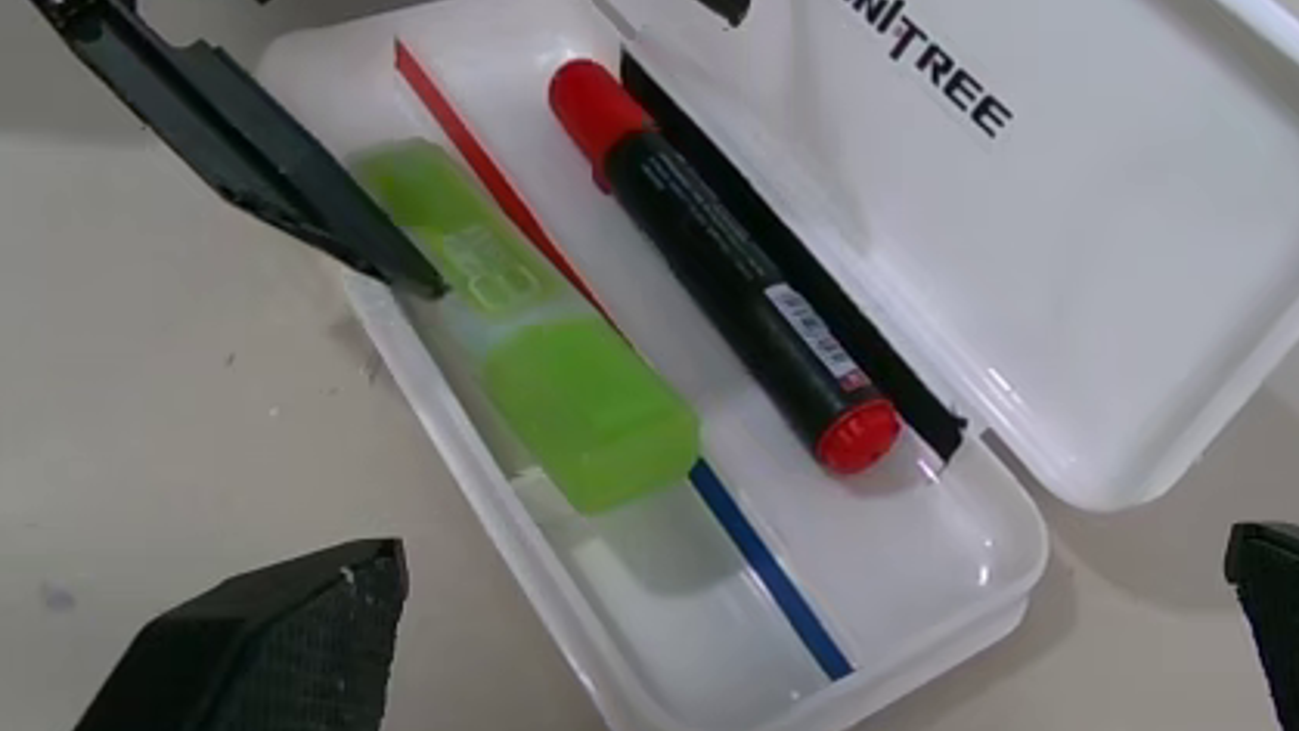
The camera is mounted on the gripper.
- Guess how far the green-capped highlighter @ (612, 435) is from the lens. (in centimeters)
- Roughly 21.1 centimeters from the viewpoint.
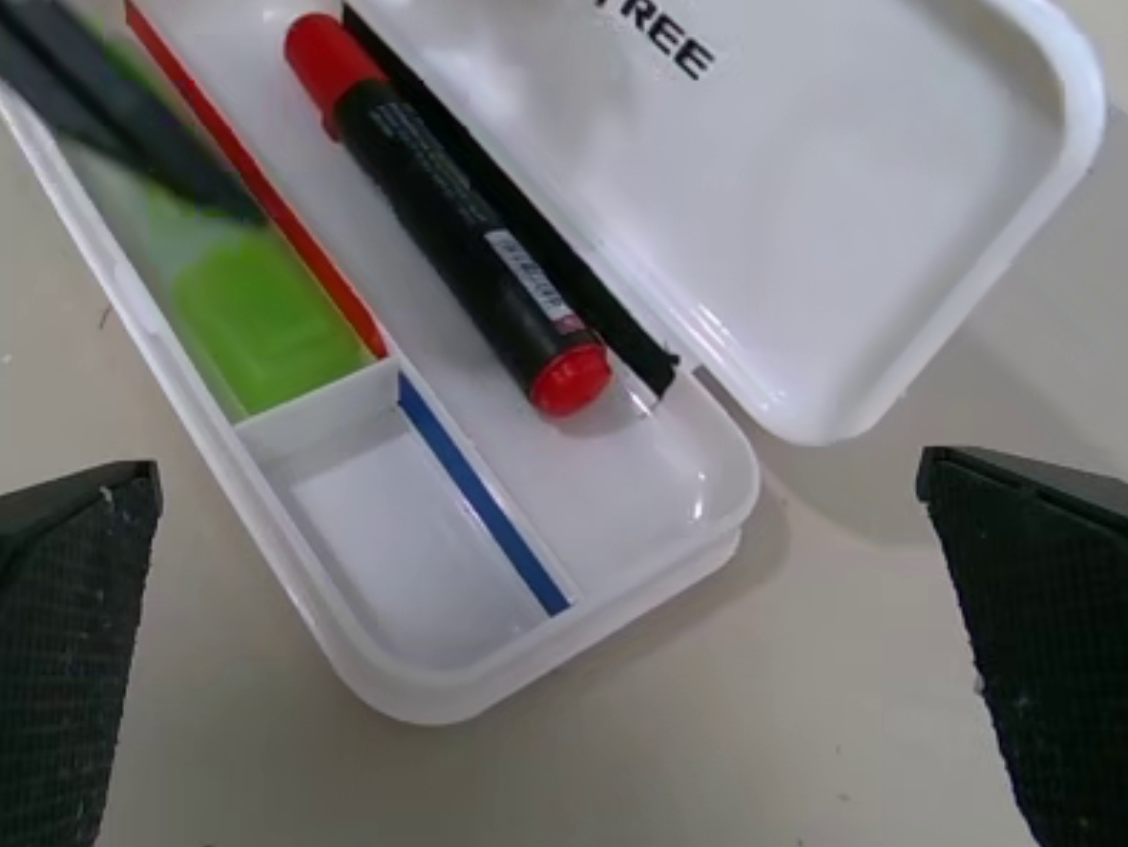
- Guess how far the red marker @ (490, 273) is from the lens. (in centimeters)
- Roughly 22.7 centimeters from the viewpoint.
